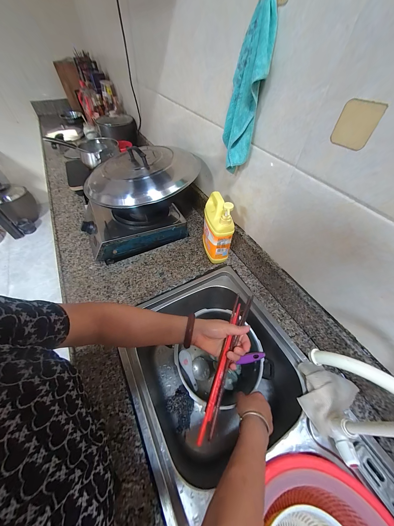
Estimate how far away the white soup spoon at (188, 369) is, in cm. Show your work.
Edges: (187, 349), (194, 390)
True size across the view ≈ 14.0 cm
Size in the image = √((194 − 187)² + (390 − 349)²) = 42 px
Focal length ≈ 190 px
Depth = focal length × true size ÷ size in the image = 190 × 14.0 ÷ 42 = 63.3 cm
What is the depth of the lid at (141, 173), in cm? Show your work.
Edges: (83, 188), (200, 161)
True size across the view ≈ 41.7 cm
Size in the image = √((200 − 83)² + (188 − 161)²) = 120 px
Depth = focal length × true size ÷ size in the image = 190 × 41.7 ÷ 120 = 66.0 cm
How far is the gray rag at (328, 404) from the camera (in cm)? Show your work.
Edges: (298, 365), (355, 396)
True size across the view ≈ 15.7 cm
Size in the image = √((355 − 298)² + (396 − 365)²) = 65 px
Depth = focal length × true size ÷ size in the image = 190 × 15.7 ÷ 65 = 45.9 cm
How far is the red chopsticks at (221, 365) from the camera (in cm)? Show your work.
Edges: (238, 296), (198, 446)
True size across the view ≈ 32.6 cm
Size in the image = √((238 − 198)² + (446 − 296)²) = 155 px
Depth = focal length × true size ÷ size in the image = 190 × 32.6 ÷ 155 = 40.0 cm
